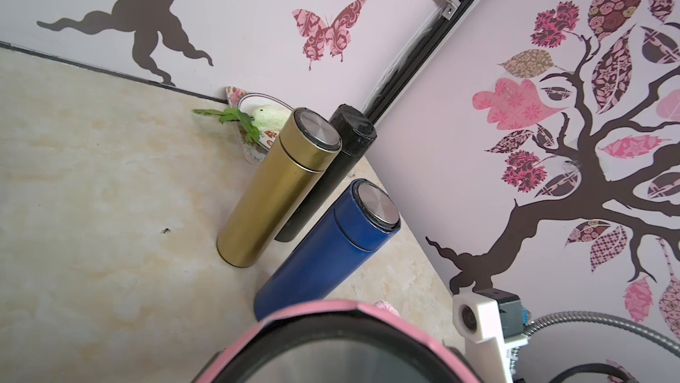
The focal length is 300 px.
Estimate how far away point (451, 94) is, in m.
0.792
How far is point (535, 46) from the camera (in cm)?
65.9
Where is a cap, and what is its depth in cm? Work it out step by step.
Position in the image: (349, 121)
Opposite edges: (331, 116), (370, 145)
Size in the image = sqrt((370 - 331)^2 + (145 - 116)^2) = 49 px
True size ≈ 5.9 cm
Distance from the camera = focal length * true size / size in the image = 300 * 5.9 / 49 = 36.1 cm
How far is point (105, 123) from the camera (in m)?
0.429
